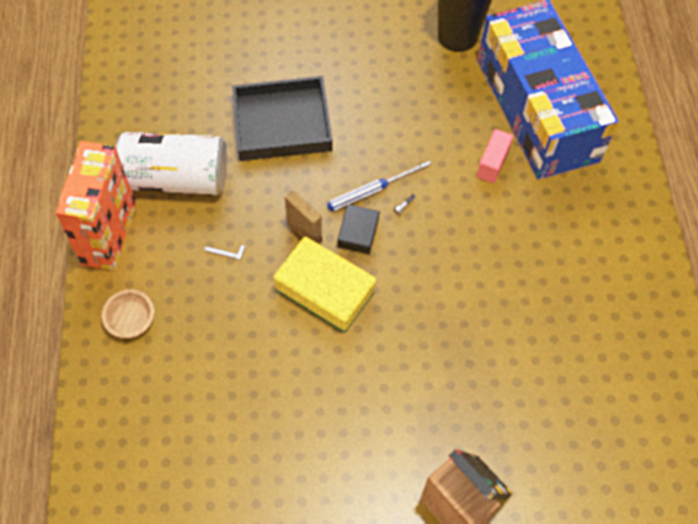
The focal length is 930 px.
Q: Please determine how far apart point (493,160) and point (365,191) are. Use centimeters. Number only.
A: 14.8
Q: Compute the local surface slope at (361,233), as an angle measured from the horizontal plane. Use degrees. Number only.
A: 0
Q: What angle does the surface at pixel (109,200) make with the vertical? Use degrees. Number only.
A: 0
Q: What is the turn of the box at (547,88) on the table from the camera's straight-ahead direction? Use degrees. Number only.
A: 20
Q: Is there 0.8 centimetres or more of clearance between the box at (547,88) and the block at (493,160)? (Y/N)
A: Y
